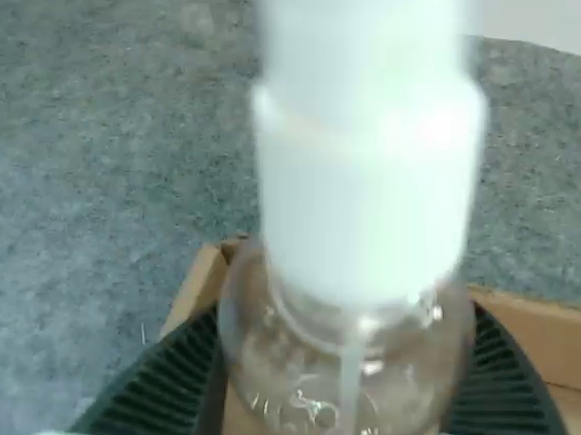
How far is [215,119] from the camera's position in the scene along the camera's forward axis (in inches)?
8.68

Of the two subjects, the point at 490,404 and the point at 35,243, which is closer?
the point at 490,404

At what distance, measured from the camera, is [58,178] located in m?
0.204

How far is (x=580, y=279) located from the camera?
0.166m

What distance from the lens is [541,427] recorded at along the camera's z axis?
0.078m

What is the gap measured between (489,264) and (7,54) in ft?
0.867

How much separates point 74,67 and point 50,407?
173 millimetres

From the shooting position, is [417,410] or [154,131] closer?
[417,410]

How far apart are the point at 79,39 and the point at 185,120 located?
9.3 cm

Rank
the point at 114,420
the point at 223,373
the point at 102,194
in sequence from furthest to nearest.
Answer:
the point at 102,194, the point at 223,373, the point at 114,420

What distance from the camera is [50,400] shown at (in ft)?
0.498

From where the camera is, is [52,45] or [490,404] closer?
[490,404]

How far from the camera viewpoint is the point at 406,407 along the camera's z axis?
3.47 inches

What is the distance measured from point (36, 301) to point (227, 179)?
8.5 centimetres

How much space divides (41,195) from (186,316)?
0.118 m

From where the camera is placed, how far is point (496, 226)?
18.0 centimetres

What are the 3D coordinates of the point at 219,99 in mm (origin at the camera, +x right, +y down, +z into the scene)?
(-35, -58, 228)

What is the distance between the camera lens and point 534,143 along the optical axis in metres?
0.203

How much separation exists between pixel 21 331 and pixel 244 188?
97mm

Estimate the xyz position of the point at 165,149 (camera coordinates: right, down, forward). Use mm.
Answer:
(-56, -31, 211)

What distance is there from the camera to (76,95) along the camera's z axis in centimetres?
23.4

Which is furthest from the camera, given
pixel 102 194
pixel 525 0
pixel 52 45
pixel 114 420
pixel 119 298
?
pixel 52 45

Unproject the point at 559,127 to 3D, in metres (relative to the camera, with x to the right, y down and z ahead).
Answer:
(0.121, -0.041, 0.208)
